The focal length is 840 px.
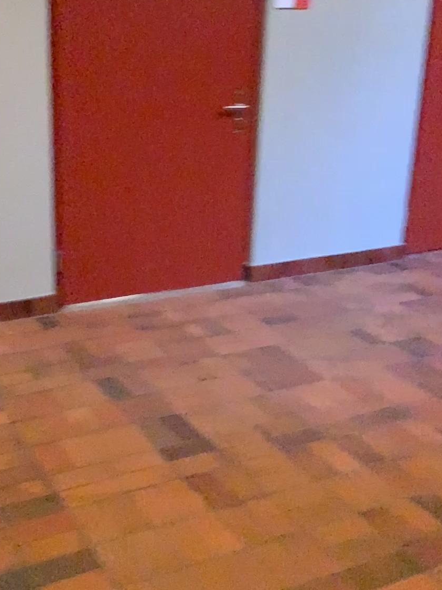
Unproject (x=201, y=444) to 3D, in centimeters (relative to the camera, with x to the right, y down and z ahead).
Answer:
(-7, 54, 305)

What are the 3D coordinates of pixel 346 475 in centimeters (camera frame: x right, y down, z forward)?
(42, 61, 290)

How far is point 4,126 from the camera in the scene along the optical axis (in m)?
3.82

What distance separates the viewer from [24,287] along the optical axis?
4163 mm

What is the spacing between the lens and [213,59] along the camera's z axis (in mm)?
4287

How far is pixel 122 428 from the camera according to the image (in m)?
3.13

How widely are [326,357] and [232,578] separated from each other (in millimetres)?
1577

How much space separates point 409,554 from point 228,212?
2.49m

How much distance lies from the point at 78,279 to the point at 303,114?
1.55 metres

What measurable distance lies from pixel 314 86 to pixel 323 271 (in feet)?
3.45

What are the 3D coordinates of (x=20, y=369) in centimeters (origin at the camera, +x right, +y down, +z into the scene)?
(-86, 32, 355)

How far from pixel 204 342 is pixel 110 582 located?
5.56ft

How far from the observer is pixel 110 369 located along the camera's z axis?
3.60 meters

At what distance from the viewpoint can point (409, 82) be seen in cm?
478

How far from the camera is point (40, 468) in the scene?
9.34 feet

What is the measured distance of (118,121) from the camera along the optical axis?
4.15 meters

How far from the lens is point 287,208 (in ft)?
15.7
